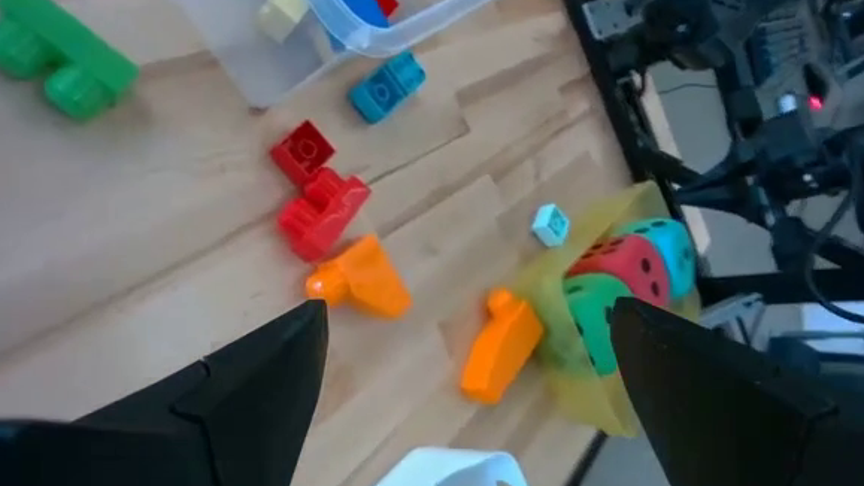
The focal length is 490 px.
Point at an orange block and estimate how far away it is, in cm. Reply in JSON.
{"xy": [509, 337], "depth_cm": 43.0}
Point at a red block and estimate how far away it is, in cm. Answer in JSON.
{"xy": [317, 215], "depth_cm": 33.3}
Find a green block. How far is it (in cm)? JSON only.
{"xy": [35, 40], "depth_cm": 24.4}
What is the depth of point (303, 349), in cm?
9.1
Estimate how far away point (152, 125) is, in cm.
29.6
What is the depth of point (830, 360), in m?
2.30
